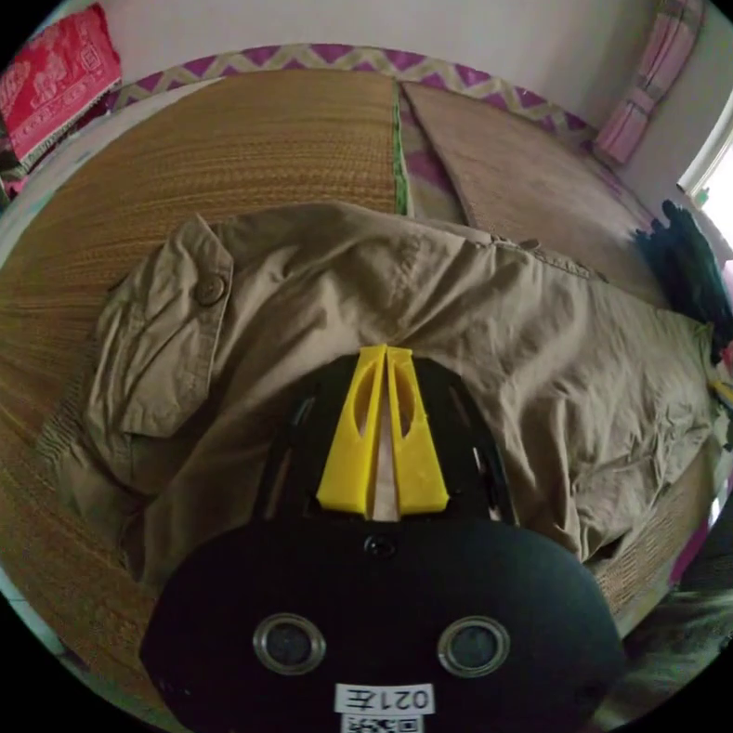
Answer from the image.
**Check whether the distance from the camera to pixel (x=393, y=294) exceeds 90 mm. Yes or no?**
yes

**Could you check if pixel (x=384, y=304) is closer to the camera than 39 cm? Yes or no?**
yes

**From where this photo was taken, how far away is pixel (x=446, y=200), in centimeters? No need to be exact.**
33 cm

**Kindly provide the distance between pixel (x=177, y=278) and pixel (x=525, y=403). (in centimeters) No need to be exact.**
29 cm

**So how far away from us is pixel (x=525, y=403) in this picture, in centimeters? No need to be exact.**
19 cm

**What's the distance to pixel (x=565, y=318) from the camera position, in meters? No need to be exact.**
0.23 m

